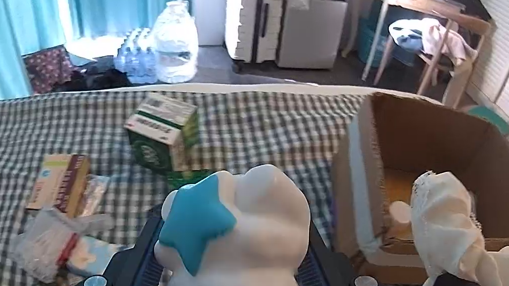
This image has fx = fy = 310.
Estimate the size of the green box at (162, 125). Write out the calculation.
True size: about 11.1 cm
Opposite edges: (151, 169), (170, 98)
Size in the image = sqrt((170 - 151)^2 + (169 - 98)^2) = 73 px
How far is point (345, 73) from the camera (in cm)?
197.8
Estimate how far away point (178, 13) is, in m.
1.538
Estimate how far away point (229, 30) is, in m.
1.896
